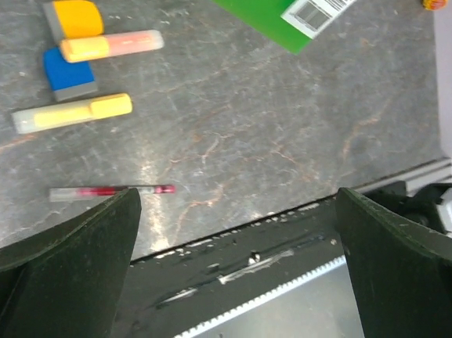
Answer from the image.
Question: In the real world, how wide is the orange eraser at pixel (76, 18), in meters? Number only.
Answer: 0.050

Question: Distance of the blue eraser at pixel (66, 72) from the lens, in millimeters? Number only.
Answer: 348

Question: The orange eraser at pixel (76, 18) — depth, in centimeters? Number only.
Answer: 35.1

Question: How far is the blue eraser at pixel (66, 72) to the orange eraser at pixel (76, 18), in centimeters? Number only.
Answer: 5.8

